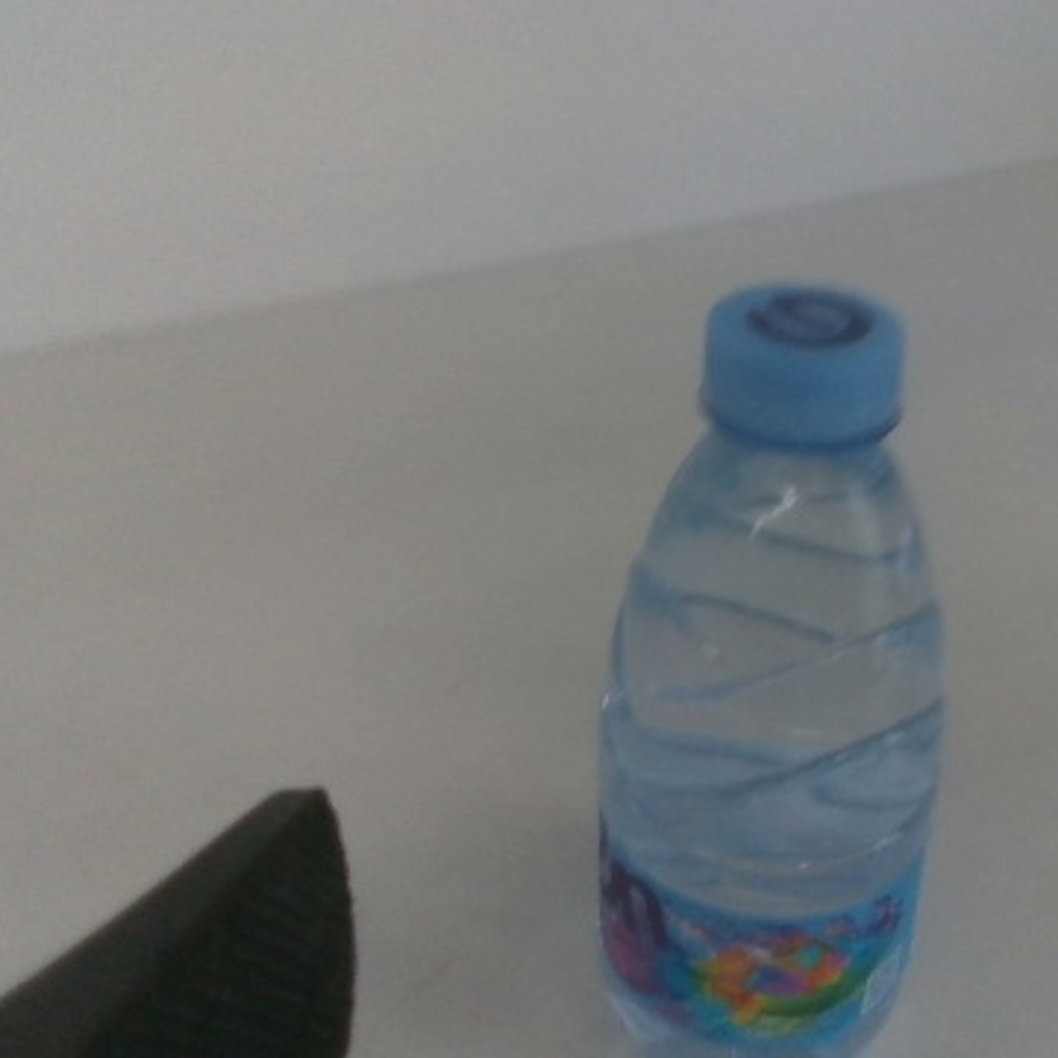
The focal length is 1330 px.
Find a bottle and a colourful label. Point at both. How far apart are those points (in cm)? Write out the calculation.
Bottle: at (821, 871), depth ≈ 22.7 cm
Colourful label: at (742, 980), depth ≈ 24.1 cm
Gap in the image plane ≈ 2.7 cm
Depth gap = 24.1 - 22.7 = 1.4 cm
Straight-line distance = √(gap in the image plane² + depth gap²) = √(2.7² + 1.4²) = 3.0 cm
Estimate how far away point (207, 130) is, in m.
0.523
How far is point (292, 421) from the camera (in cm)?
52.2
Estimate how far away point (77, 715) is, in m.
0.368
